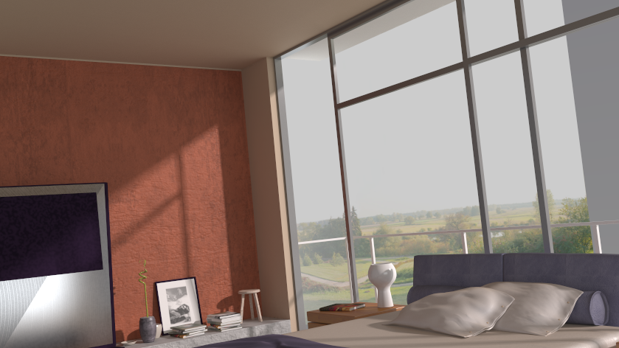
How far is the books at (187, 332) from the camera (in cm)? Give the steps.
Endpoints: (167, 333), (206, 329)
True size ~ 39.5 cm
Apparent size = sqrt((206 - 167)**2 + (333 - 329)**2) = 39 px
Focal length ~ 650 px
Depth = focal length * true size / apparent size = 650 * 39.5 / 39 = 658.3 cm
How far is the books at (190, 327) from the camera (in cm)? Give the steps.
Endpoints: (169, 329), (205, 324)
True size ~ 36.2 cm
Apparent size = sqrt((205 - 169)**2 + (329 - 324)**2) = 36 px
Depth = focal length * true size / apparent size = 650 * 36.2 / 36 = 653.6 cm
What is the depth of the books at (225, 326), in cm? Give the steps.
Endpoints: (208, 328), (242, 326)
True size ~ 34.7 cm
Apparent size = sqrt((242 - 208)**2 + (328 - 326)**2) = 34 px
Depth = focal length * true size / apparent size = 650 * 34.7 / 34 = 663.4 cm
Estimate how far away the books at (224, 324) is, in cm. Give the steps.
Endpoints: (207, 322), (242, 322)
True size ~ 36.9 cm
Apparent size = 242 - 207 = 35 px
Depth = focal length * true size / apparent size = 650 * 36.9 / 35 = 685.3 cm
